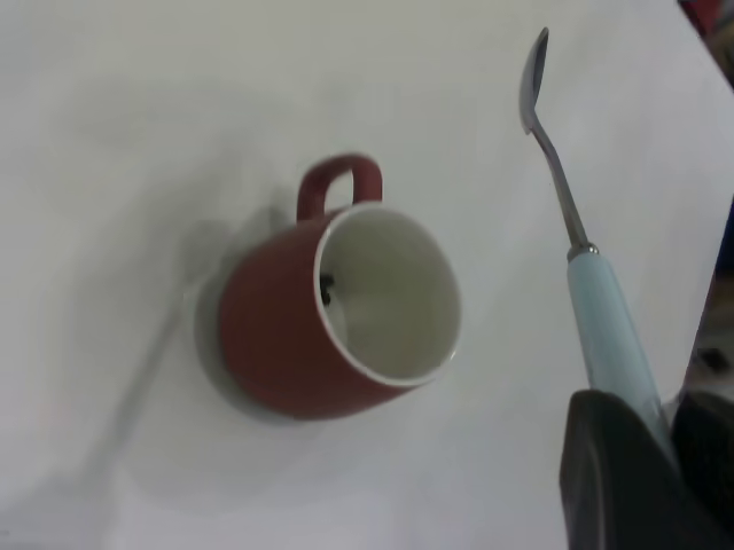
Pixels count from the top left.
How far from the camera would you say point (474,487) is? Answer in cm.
approximately 42.2 centimeters
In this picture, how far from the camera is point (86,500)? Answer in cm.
approximately 29.1 centimeters
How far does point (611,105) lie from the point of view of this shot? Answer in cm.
approximately 63.6 centimeters
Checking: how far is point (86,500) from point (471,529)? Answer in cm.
approximately 22.0 centimeters
